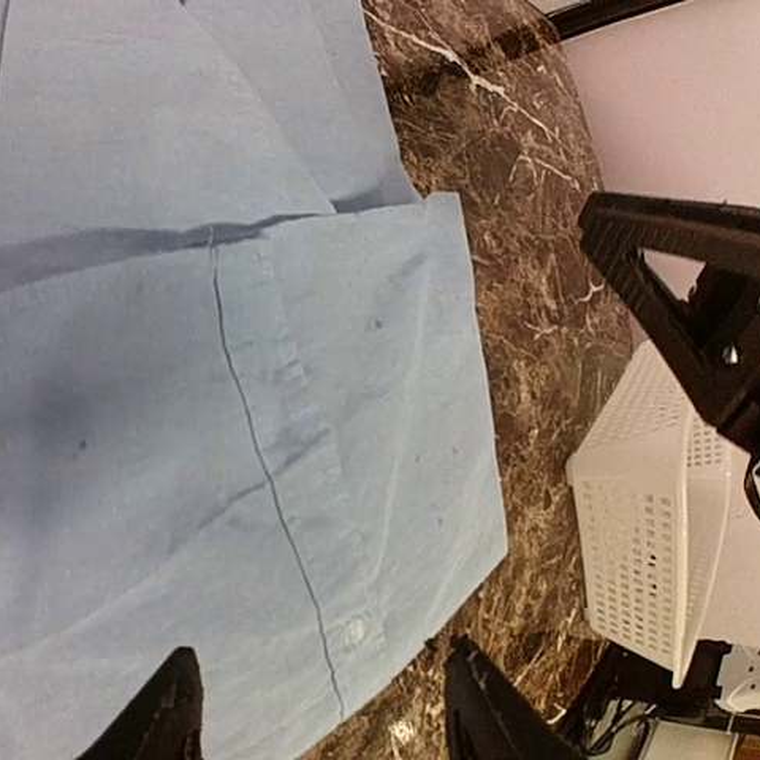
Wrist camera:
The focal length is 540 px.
<question>does the tool need to go right to center on the cloth at 155,388</question>
<answer>No</answer>
<question>Am I supposed to move up or down in my camera frame to point at the cloth at 155,388?</question>
<answer>Up from the camera's view.</answer>
<question>Tell me whether the jaws would still fall short of the cloth at 155,388 once pushed 40 millimeters along their axis.</question>
<answer>Yes</answer>
